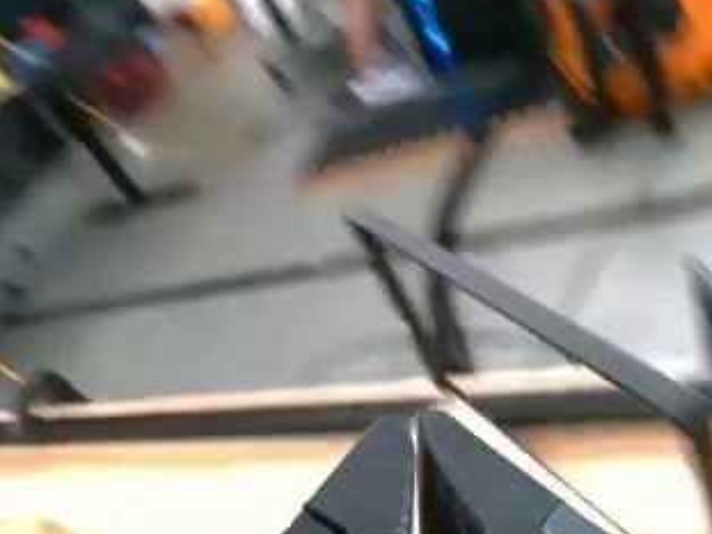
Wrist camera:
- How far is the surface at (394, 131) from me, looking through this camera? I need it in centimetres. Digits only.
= 307
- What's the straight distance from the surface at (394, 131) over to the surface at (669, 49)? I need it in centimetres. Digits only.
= 116
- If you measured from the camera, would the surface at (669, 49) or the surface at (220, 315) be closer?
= surface at (669, 49)
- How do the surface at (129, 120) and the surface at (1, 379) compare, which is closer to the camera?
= surface at (1, 379)
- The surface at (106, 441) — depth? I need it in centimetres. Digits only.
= 64
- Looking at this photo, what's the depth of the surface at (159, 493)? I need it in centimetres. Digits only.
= 55
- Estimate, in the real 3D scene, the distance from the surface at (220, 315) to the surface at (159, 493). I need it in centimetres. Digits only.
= 206
